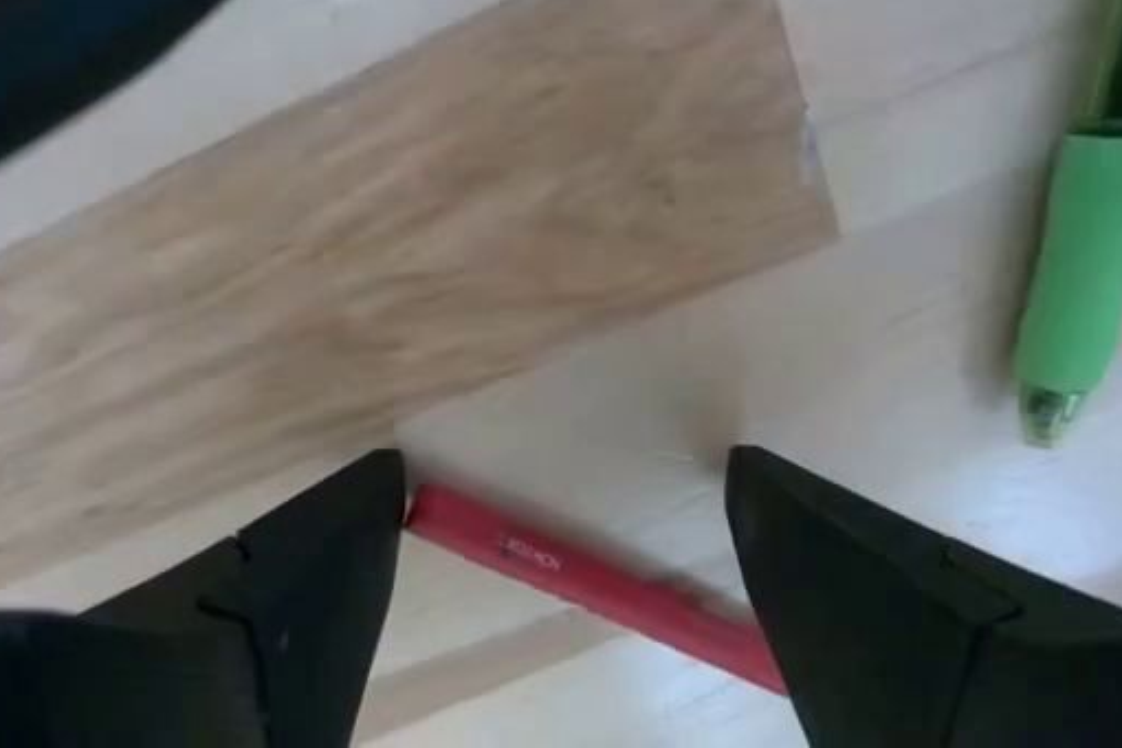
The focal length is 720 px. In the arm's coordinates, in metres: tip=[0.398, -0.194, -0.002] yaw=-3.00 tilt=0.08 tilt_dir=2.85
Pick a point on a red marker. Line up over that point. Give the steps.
Red marker: at (456, 522)
Spot straight below the gripper: (567, 473)
Gap right in the picture ≈ -0.017 m
Gap up in the picture ≈ -0.006 m
Picture right, in the arm's axes = (cos(yaw), sin(yaw)) = (cos(-3.00), sin(-3.00)) = (-0.990, -0.141)
Picture up, in the arm's axes = (-sin(yaw), cos(yaw)) = (0.141, -0.990)
Move = gap right × picture right + gap up × picture up = -0.017 × (-0.990, -0.141) + (-0.006) × (0.141, -0.990) = (0.016, 0.008) m
New position = tip + move = (0.398, -0.194) + (0.016, 0.008) = (0.414, -0.186) m
Distance to move = √(0.016² + 0.008²) = 0.018 m
Already lined up (within 0.02 m)? 0.018 < 0.02, so yes
